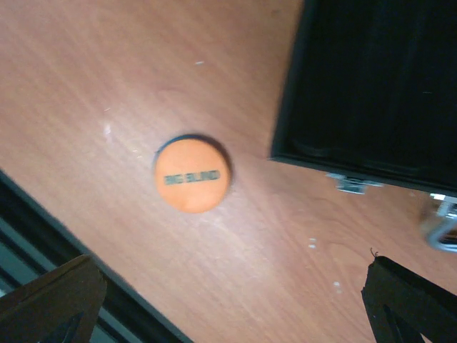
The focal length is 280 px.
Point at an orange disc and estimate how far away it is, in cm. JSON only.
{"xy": [193, 175], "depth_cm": 17.4}
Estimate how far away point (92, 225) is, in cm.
20.2
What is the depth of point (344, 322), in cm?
19.7
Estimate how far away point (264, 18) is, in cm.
15.3
